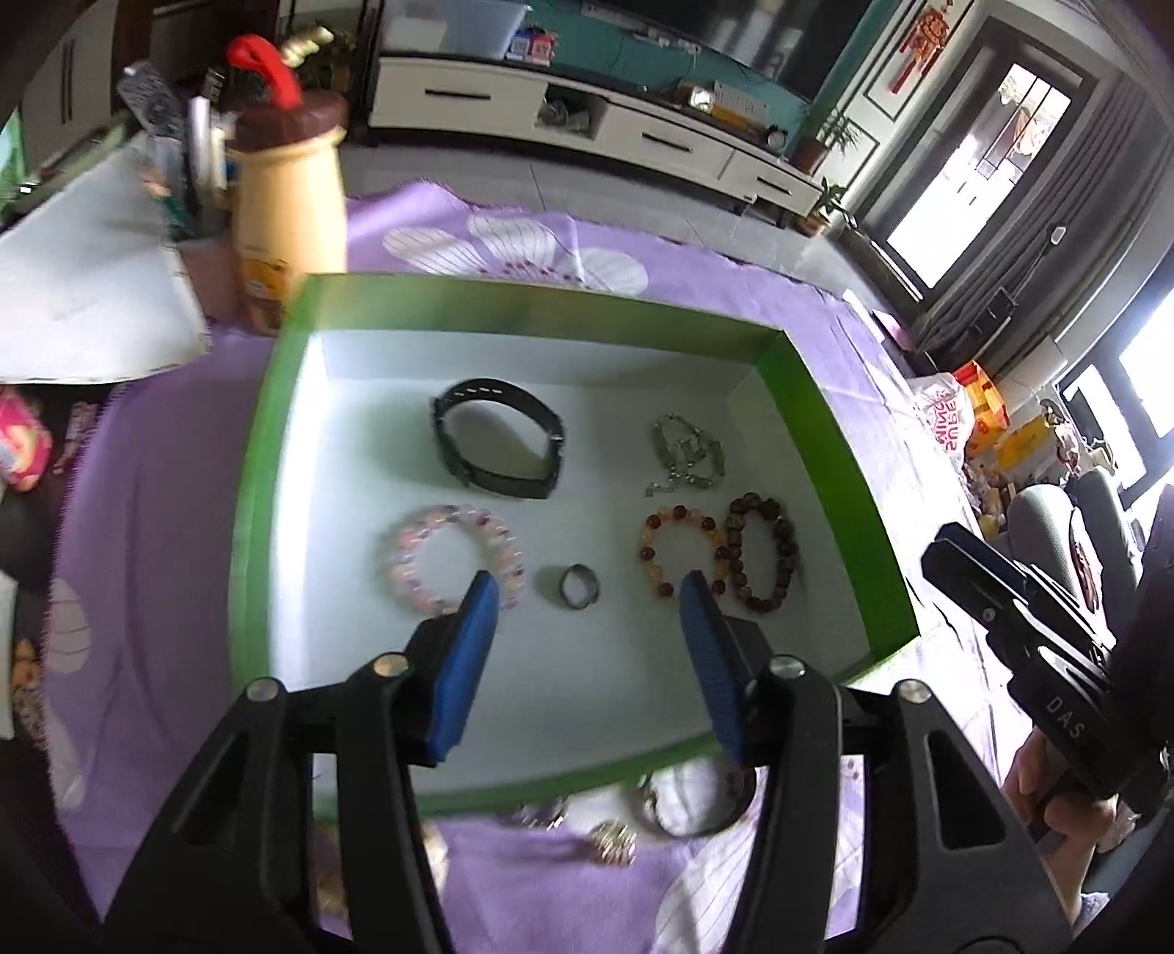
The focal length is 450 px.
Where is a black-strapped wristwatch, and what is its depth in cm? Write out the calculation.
Position in the image: (478, 389)
Edges: (434, 429), (563, 445)
Span in the image = sqrt((563 - 434)^2 + (445 - 429)^2) = 130 px
Physical span: about 6.2 cm
Distance = focal length * physical span / span in the image = 450 * 6.2 / 130 = 21.5 cm
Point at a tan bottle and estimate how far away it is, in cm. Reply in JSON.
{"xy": [291, 203], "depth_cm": 16.1}
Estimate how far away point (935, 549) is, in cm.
13.6
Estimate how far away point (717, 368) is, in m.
0.281
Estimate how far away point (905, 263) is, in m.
2.108
